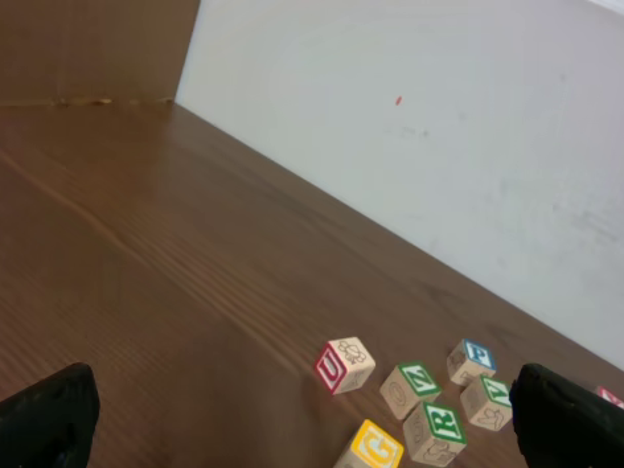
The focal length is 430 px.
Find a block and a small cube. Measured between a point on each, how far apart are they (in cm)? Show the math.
Block: pixel (344, 365), depth ≈ 31.7 cm
Small cube: pixel (409, 388), depth ≈ 32.7 cm
Offset across the image ≈ 5.5 cm
Depth offset = 32.7 - 31.7 = 1.0 cm
Total distance = sqrt(offset across the image^2 + depth offset^2) = sqrt(5.5^2 + 1.0^2) = 5.6 cm
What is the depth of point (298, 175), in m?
0.672
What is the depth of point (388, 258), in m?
0.554
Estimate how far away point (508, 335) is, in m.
0.513
